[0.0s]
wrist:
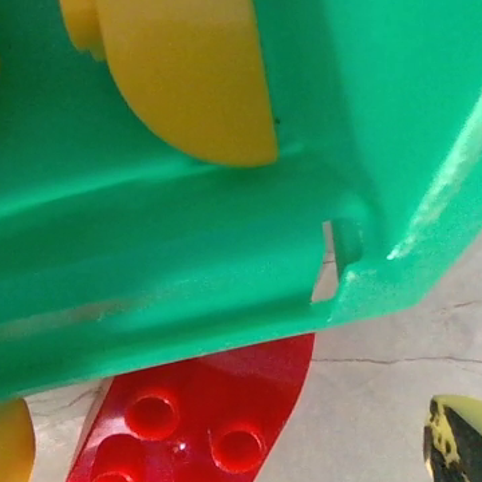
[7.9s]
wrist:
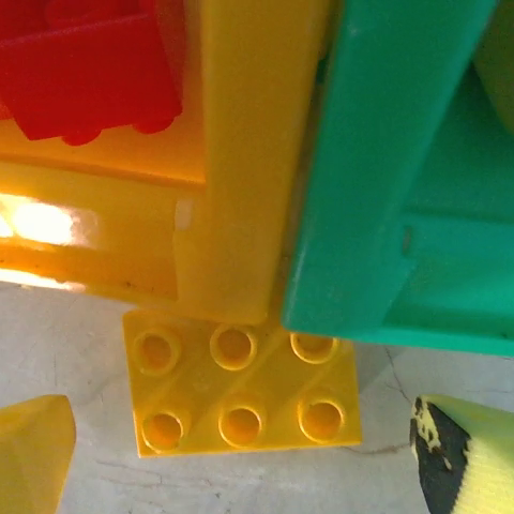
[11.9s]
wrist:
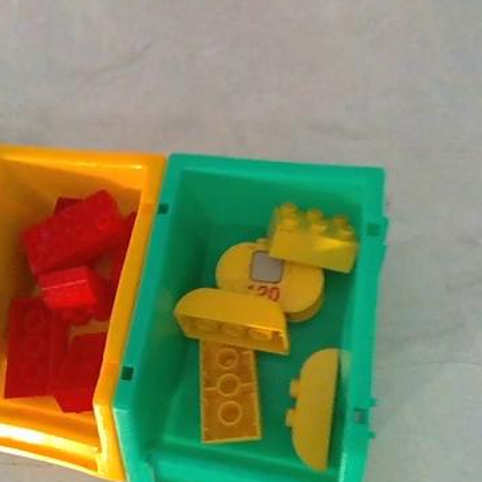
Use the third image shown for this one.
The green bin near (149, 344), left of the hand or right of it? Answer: From what I can see, left.
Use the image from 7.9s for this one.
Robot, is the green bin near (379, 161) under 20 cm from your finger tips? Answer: Yes.
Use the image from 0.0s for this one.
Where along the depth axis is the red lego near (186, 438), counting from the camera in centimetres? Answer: Maybe 9.1 cm.
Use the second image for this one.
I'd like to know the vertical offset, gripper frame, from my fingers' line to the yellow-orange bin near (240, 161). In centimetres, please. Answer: 6.2 cm up in the tool frame.
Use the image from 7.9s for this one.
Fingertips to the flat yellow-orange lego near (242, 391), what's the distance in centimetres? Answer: Distance is 1.1 cm.
